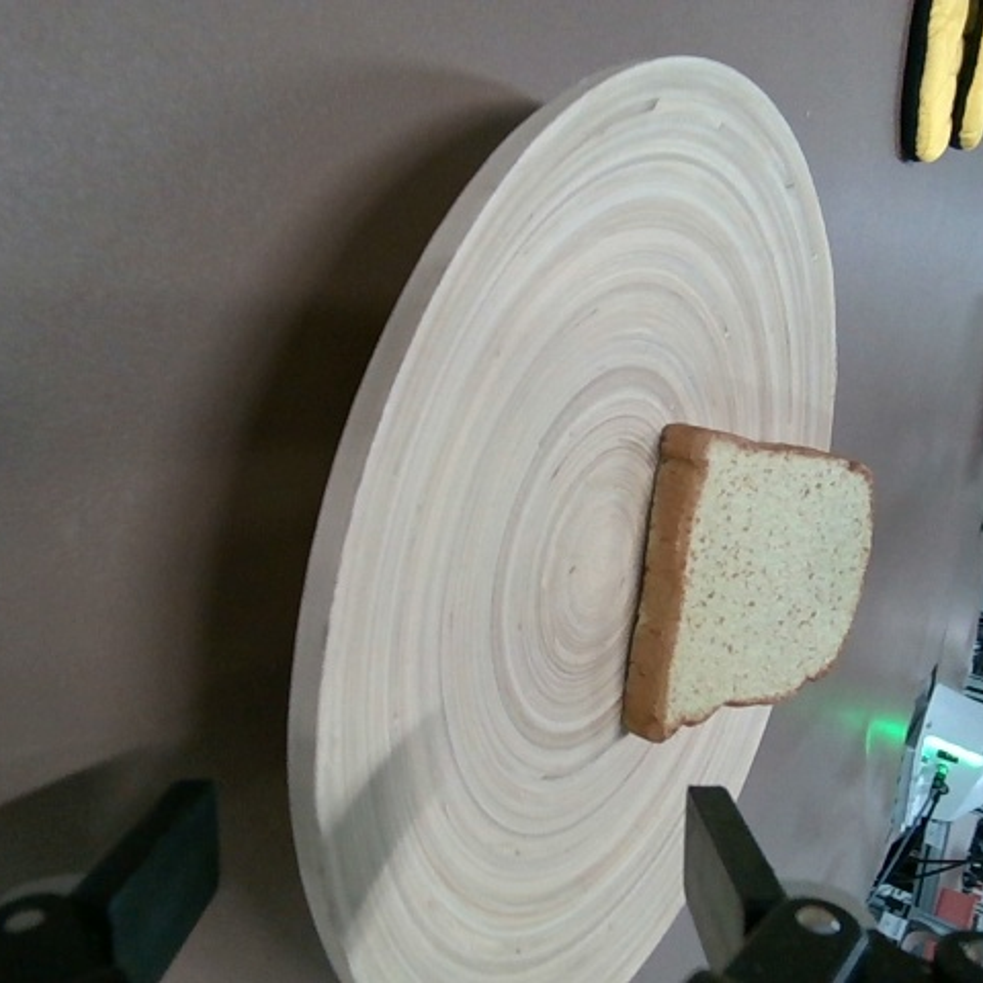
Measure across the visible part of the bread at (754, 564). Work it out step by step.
True size: about 10.3 cm
Edge pixels: (735, 702), (772, 445)
Size in pixels = sqrt((772 - 735)^2 + (702 - 445)^2) = 260 px
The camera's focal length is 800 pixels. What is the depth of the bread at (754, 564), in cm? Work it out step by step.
Depth = focal length * true size / size in pixels = 800 * 10.3 / 260 = 31.7 cm
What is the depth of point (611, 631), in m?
0.286
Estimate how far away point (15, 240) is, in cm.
12.2
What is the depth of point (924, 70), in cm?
49.2
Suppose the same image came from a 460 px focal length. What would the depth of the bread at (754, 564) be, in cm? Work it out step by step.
Depth = focal length * true size / size in pixels = 460 * 10.3 / 260 = 18.2 cm
